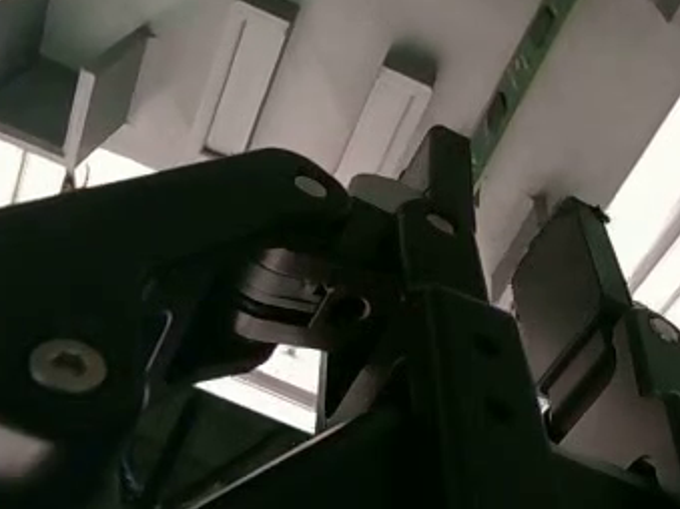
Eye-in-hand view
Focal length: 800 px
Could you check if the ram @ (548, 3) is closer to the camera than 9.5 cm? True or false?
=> false
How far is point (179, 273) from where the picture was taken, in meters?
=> It's 0.093 m away.
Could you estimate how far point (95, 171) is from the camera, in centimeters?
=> Looks like 30.4 cm.
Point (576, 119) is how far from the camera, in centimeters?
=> Estimated at 24.9 cm.
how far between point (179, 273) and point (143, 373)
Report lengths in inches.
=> Around 0.7 in.
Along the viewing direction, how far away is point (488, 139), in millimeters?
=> Estimated at 253 mm.
